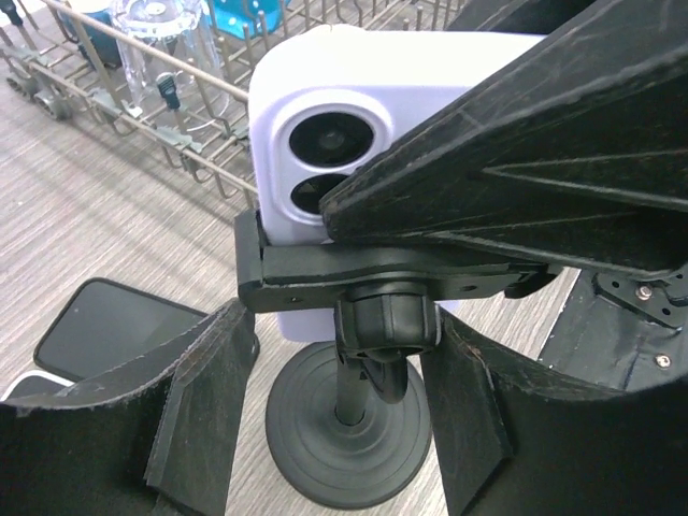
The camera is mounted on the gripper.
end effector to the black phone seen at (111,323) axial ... 8.1 cm.
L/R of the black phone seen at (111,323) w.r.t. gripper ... Left.
